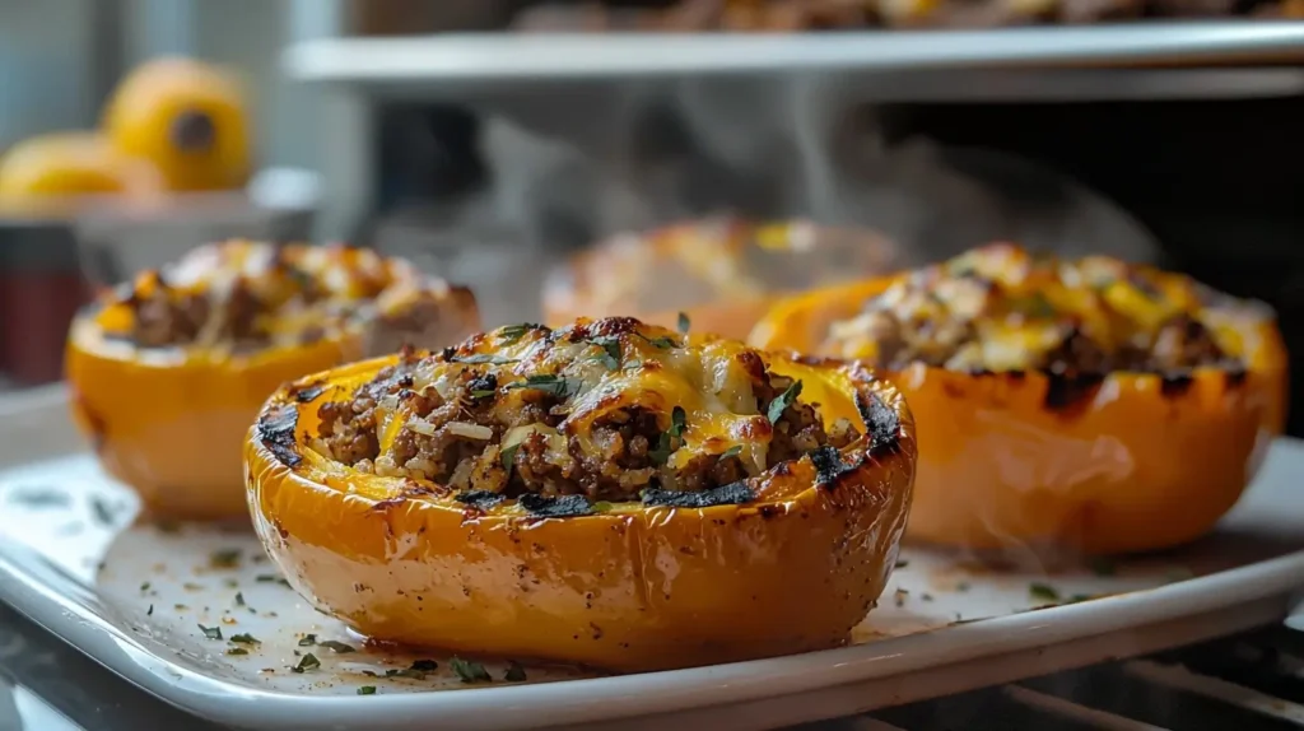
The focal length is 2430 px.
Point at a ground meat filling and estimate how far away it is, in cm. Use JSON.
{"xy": [539, 445], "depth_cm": 40.3}
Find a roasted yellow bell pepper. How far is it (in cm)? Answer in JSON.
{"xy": [574, 511], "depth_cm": 39.3}
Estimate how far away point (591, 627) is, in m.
0.399
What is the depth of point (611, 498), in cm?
40.1
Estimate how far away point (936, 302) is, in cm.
51.1
